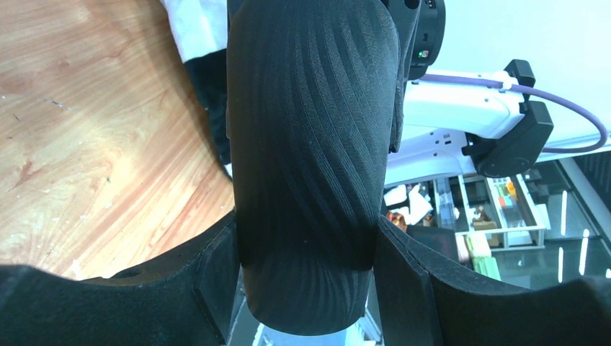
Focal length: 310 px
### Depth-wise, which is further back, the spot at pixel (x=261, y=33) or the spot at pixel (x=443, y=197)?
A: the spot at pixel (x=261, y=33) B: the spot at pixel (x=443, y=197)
B

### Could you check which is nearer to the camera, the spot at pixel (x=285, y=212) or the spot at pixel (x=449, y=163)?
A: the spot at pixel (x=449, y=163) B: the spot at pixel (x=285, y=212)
B

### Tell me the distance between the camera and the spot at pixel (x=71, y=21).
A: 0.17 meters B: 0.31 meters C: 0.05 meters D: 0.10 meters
B

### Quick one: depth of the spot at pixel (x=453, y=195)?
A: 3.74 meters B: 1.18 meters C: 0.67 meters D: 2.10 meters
A

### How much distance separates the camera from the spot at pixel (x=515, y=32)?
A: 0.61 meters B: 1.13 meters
A

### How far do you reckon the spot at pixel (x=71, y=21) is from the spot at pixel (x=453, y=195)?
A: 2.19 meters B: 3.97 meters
B

